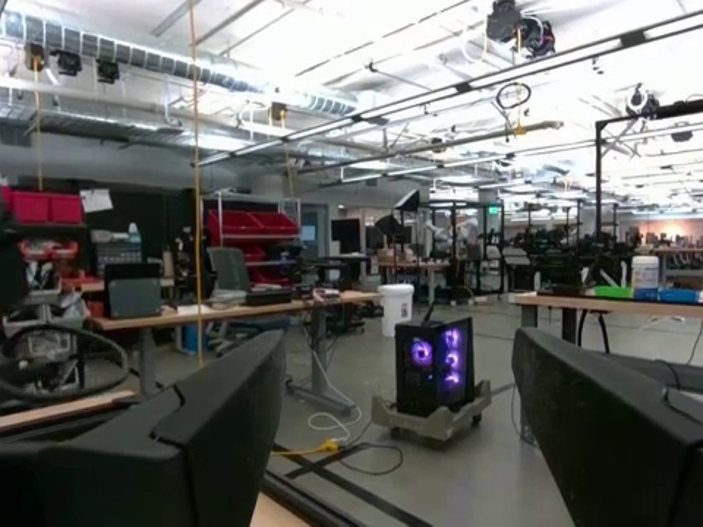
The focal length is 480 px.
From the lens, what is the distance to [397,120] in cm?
476.7

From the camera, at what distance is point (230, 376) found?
3.06 inches

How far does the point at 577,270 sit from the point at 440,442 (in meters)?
1.024

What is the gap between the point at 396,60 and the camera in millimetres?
3897

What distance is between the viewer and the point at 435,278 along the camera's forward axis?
479.7 cm

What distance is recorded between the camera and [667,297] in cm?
162.9

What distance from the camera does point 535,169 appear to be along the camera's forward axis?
15.543 ft

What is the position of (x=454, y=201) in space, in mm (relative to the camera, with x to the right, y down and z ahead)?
(1034, -625, 4755)

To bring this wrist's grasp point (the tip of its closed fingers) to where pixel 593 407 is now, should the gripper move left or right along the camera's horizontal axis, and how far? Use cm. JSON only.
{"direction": "right", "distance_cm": 2.8}

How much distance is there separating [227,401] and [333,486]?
2.033 metres

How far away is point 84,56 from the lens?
3.359 meters

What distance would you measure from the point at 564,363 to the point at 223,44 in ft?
13.494

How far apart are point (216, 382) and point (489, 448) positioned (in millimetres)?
2372

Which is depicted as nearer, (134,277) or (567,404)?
(567,404)

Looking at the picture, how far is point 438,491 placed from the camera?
185.4 cm

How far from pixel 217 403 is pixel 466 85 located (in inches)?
169.04

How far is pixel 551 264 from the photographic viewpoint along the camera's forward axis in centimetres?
209.8

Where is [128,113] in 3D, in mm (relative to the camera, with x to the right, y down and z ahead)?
(-1986, -1334, 4184)

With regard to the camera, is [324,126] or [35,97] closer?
[35,97]

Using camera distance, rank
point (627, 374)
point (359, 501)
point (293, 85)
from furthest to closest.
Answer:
point (293, 85), point (359, 501), point (627, 374)

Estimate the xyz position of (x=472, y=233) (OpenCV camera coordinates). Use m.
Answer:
(1.204, -0.300, 4.726)

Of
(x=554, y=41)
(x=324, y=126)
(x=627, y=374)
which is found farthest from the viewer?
(x=324, y=126)

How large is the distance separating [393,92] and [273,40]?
1.395 metres

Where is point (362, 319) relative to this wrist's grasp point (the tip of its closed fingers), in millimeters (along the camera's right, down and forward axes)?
(97, 544, 4625)

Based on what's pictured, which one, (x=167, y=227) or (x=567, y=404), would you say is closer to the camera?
(x=567, y=404)

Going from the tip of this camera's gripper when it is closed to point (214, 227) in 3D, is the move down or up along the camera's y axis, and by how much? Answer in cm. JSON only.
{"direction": "up", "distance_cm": 32.1}

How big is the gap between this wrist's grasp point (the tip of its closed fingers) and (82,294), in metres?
2.171
